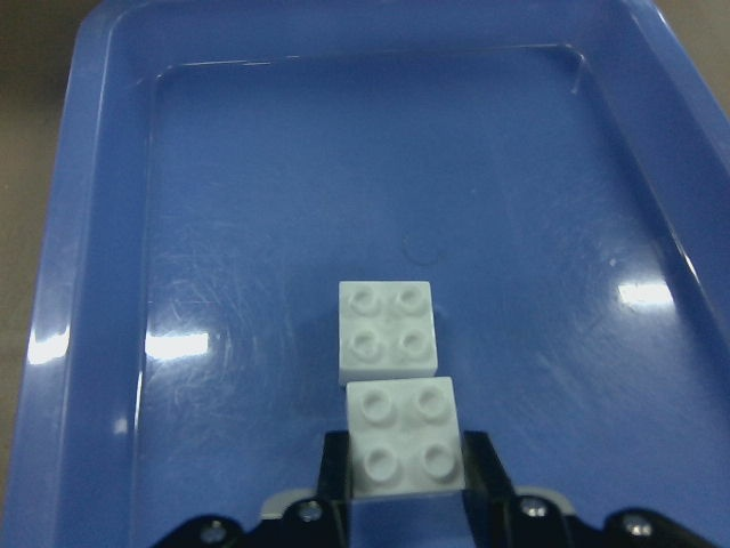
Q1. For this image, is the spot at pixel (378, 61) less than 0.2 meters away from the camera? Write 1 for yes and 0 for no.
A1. 0

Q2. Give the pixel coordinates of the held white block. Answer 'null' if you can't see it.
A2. (404, 441)

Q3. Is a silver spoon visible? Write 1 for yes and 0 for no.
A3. 0

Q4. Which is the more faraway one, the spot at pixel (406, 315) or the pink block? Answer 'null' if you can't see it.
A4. null

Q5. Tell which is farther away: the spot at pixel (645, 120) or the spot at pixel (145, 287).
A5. The spot at pixel (645, 120), I'd say.

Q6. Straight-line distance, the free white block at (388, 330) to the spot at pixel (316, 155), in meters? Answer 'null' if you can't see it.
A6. They're about 0.097 meters apart.

